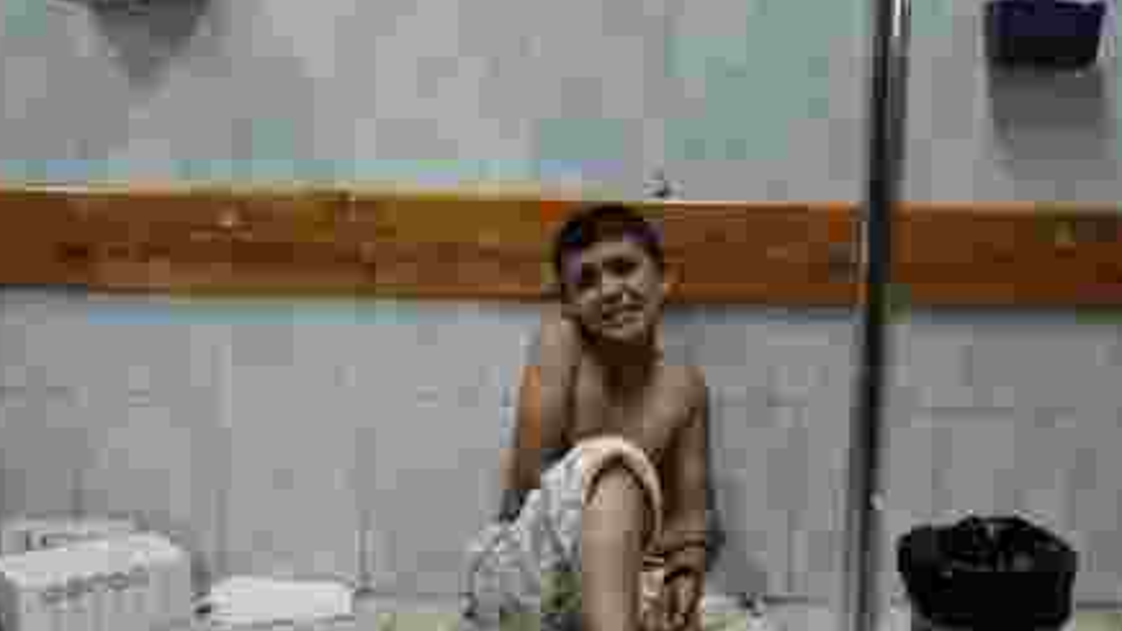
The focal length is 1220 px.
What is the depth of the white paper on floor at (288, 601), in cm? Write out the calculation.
Endpoints: (203, 601), (354, 601)
Real size ≈ 31.1 cm
Apparent size = 354 − 203 = 151 px
Distance from the camera = focal length × real size ÷ apparent size = 1220 × 31.1 ÷ 151 = 251.3 cm
